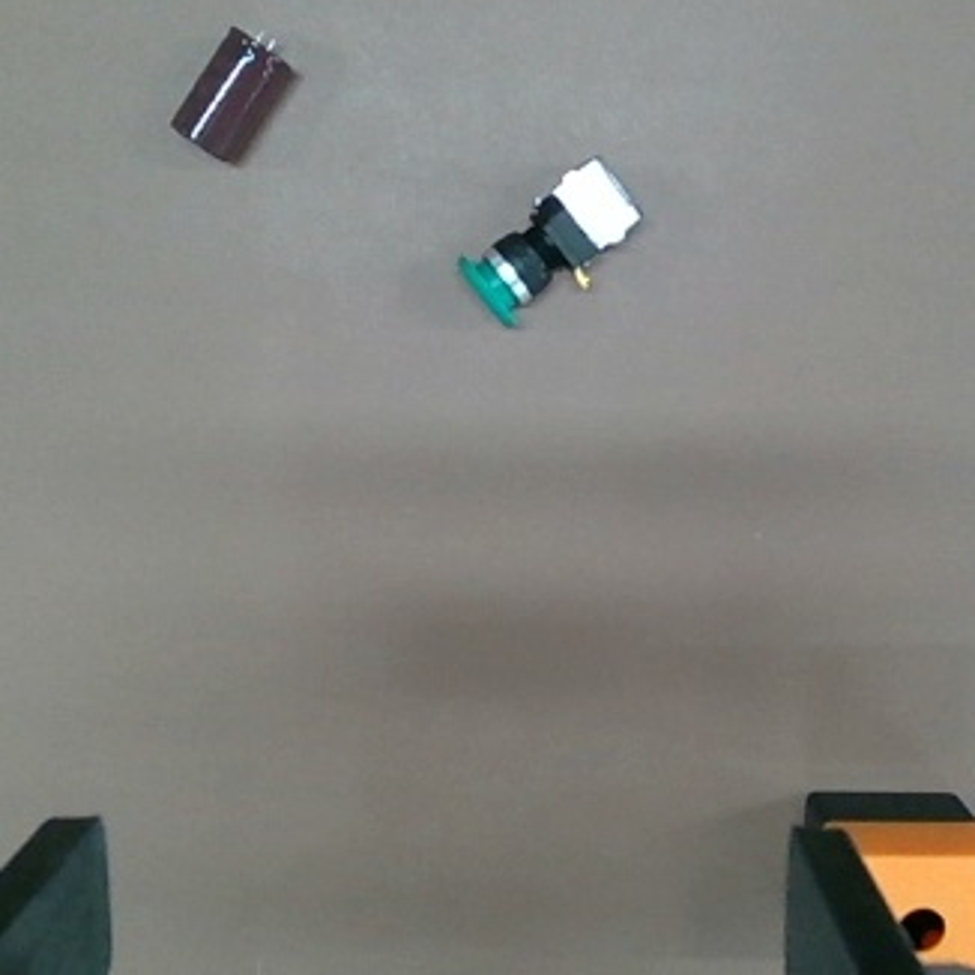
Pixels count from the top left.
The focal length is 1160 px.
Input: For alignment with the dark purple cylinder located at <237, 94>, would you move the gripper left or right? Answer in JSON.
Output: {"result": "left"}
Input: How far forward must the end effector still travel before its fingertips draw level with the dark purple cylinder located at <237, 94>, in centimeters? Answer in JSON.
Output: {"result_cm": 35.1}
